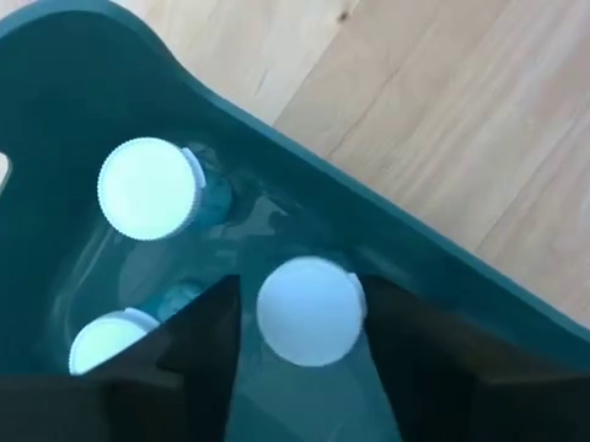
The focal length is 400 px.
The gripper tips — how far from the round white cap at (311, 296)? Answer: about 0.6 inches
